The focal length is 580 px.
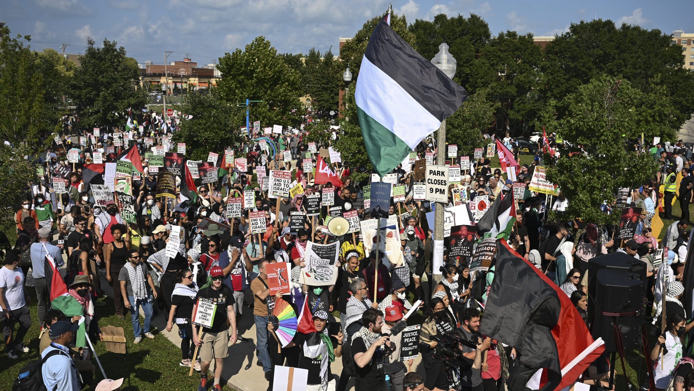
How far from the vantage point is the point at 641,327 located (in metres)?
7.24

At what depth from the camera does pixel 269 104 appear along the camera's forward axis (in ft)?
146

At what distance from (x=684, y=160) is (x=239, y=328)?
80.7ft

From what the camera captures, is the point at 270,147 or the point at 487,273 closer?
the point at 487,273

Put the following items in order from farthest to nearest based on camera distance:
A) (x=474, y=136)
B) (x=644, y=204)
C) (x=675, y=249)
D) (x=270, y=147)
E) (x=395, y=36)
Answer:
1. (x=270, y=147)
2. (x=474, y=136)
3. (x=644, y=204)
4. (x=675, y=249)
5. (x=395, y=36)

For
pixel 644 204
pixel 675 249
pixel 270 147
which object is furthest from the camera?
pixel 270 147

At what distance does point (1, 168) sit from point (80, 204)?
135 inches

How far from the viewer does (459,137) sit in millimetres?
28172

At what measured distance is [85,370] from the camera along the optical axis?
7.59 meters

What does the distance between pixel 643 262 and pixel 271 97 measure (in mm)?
38963

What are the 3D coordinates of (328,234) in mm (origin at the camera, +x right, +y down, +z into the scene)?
(-388, 818, 12109)

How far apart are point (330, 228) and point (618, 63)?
48.7 metres

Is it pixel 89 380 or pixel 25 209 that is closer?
pixel 89 380

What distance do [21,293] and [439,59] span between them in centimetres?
783

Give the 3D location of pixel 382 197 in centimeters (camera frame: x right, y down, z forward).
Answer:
(81, 4, 1311)

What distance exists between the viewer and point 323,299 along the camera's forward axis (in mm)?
9469

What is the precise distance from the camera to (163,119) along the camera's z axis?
1992 inches

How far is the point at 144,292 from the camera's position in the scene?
1022 cm

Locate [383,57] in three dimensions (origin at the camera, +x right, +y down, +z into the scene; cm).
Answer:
(56, -215, 905)

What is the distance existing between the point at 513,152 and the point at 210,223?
1077 inches

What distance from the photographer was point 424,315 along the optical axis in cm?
769

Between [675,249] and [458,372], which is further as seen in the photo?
[675,249]

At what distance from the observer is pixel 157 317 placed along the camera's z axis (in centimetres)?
1156
